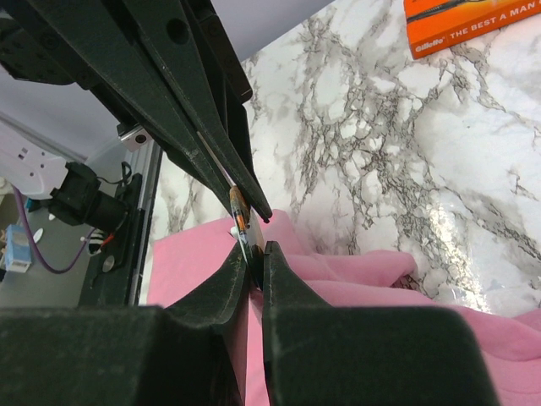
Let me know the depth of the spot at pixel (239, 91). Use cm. About 18.4 cm
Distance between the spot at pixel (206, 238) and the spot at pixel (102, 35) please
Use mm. About 360 mm
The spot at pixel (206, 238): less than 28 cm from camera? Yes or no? No
